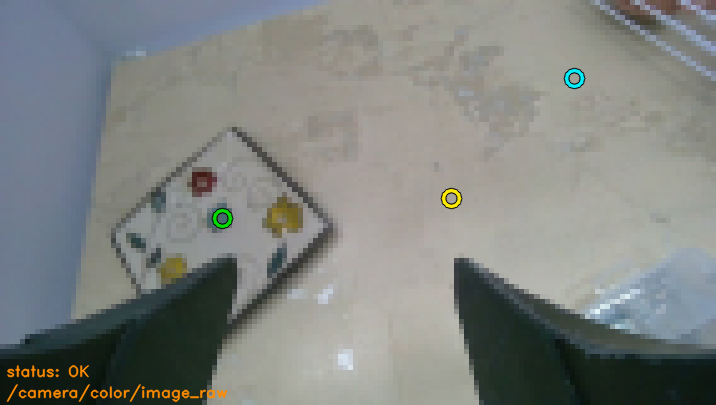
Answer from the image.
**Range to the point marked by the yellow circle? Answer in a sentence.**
I'd estimate 40.8 centimetres.

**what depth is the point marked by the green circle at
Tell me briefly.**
Roughly 44.1 centimetres from the viewpoint.

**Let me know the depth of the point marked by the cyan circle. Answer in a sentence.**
The depth is 43.6 centimetres.

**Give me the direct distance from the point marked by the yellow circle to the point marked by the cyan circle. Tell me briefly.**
About 21.6 centimetres, straight-line.

